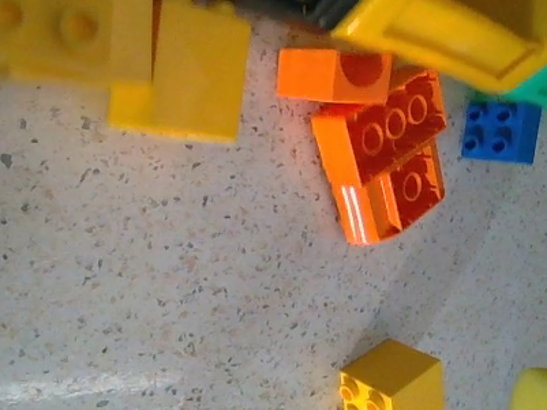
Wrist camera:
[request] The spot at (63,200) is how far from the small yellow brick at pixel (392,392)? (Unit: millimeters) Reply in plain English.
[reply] Straight line: 169 millimetres.
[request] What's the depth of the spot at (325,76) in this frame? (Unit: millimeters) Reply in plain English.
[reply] Roughly 201 millimetres.
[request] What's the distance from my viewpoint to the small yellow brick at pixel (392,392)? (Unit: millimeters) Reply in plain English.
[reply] Approximately 246 millimetres.
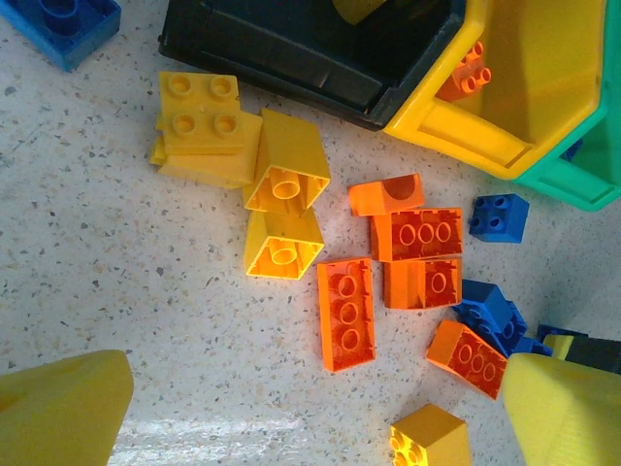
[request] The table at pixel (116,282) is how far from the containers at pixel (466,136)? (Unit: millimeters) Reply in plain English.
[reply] Straight line: 208 millimetres.
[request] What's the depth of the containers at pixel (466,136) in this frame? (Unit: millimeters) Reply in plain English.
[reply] Roughly 228 millimetres.
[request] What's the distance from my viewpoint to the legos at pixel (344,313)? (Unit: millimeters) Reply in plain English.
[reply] Approximately 227 millimetres.
